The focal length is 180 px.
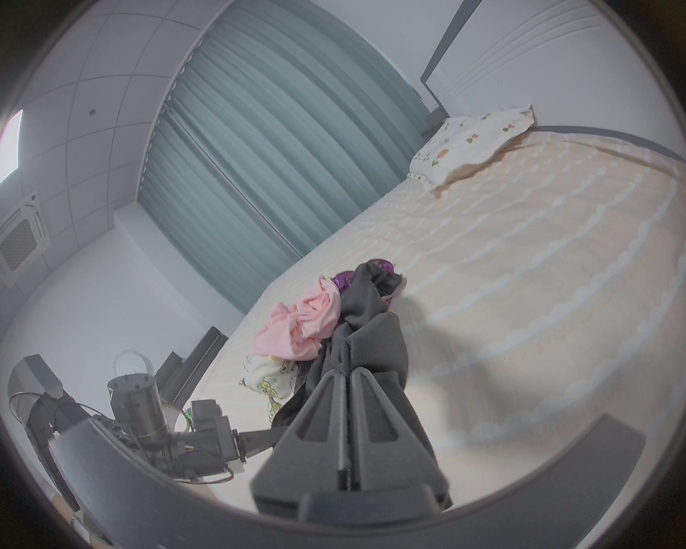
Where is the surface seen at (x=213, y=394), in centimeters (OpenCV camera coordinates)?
(-55.6, 51.2, 60.9)

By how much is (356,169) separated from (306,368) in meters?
1.481

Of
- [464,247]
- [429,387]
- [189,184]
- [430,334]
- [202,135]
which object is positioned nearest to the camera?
[429,387]

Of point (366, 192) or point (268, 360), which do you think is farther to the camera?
point (366, 192)

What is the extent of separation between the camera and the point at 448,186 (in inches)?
19.27

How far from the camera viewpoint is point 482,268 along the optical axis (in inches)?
8.90

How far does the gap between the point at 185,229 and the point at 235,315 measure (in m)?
1.466

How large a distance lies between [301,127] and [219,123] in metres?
0.861

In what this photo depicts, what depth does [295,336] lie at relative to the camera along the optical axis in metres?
0.295

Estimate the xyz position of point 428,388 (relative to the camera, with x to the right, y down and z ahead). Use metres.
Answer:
(0.094, 0.124, 0.172)

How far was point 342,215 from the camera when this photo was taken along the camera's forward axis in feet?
5.266

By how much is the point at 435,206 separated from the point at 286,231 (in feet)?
5.174

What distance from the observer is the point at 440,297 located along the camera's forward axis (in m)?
0.252

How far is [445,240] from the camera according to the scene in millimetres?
335

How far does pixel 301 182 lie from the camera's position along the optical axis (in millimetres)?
1490

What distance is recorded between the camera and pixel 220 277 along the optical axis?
7.824 feet

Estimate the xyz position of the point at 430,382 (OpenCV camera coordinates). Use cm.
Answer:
(9.8, 11.9, 17.5)

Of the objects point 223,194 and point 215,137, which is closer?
point 215,137

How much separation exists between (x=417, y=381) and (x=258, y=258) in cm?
216.7

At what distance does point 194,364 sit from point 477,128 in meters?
3.171

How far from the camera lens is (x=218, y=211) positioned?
1.771 meters

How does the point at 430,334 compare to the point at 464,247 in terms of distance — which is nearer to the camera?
the point at 430,334

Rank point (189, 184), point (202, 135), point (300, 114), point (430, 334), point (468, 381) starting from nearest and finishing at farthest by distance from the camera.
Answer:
point (468, 381) → point (430, 334) → point (300, 114) → point (202, 135) → point (189, 184)
